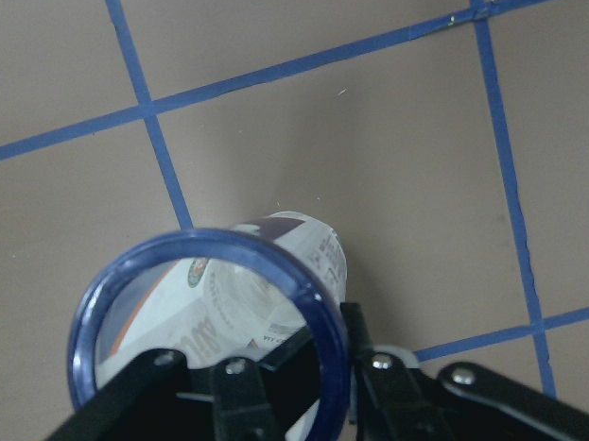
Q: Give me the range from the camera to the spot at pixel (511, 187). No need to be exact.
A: 32 cm or so.
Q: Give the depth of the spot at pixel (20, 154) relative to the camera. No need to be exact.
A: Around 33 cm.
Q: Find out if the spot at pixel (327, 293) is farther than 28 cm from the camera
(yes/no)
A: No.
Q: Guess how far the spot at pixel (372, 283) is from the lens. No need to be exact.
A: Maybe 34 cm.
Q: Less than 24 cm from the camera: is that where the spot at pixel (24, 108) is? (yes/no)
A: No.
